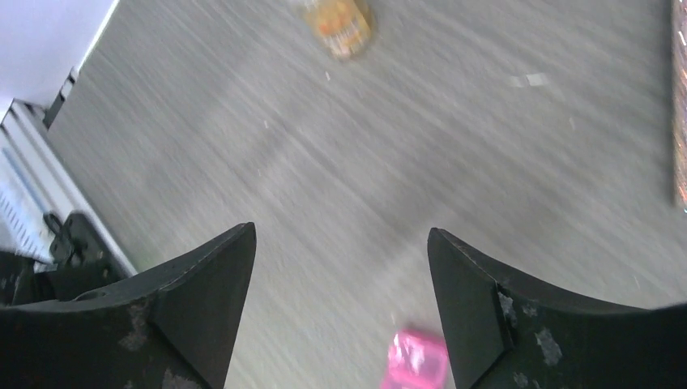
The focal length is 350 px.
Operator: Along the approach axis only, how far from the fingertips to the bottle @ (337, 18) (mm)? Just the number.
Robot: 178
